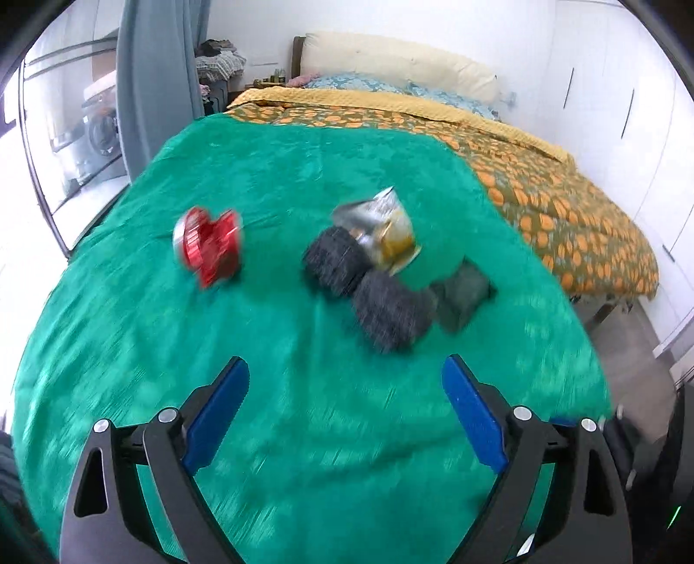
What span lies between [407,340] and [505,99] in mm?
2766

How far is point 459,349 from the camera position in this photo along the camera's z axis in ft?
0.645

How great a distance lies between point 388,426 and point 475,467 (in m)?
0.068

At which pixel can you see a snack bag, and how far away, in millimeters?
(382, 230), 222 millimeters

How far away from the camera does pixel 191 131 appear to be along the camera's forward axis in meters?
0.428

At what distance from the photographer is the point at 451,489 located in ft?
0.396

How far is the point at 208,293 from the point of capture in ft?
0.686

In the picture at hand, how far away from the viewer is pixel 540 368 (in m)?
0.184

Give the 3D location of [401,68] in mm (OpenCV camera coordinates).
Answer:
(415, -1694, 1484)

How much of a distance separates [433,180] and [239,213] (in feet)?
1.050

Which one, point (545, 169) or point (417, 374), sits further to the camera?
point (545, 169)

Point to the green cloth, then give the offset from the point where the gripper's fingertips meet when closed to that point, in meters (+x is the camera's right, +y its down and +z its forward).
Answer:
(304,412), offset (-0.026, 0.042, 0.022)

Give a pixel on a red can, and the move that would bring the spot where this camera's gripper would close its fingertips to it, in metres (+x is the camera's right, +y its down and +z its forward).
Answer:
(208, 245), offset (-0.108, -0.069, 0.057)

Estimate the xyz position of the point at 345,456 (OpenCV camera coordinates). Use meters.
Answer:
(-0.001, 0.098, 0.135)

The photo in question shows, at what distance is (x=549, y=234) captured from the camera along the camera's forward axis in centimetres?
45.6

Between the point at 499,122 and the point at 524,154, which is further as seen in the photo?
the point at 499,122

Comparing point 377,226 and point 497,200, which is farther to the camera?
point 497,200

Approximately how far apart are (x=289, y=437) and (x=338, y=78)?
6.576 feet

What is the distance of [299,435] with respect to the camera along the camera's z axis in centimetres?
14.2

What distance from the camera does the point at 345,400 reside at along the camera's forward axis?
162 millimetres
